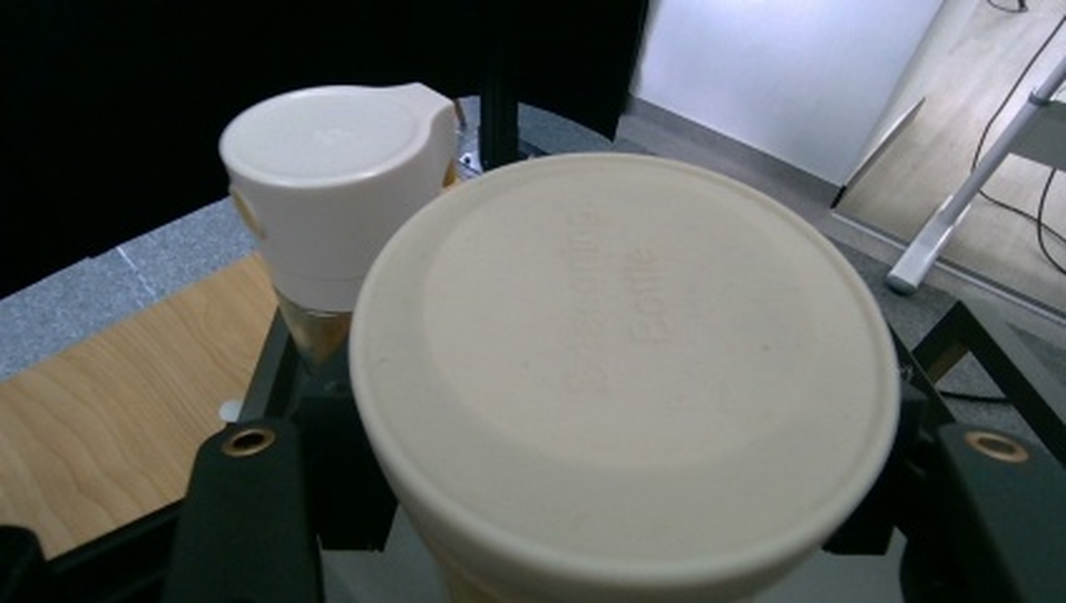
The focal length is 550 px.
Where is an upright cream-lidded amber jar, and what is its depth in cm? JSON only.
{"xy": [627, 365], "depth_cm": 6.9}
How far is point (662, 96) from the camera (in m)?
1.891
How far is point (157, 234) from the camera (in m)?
1.409
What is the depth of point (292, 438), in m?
0.075
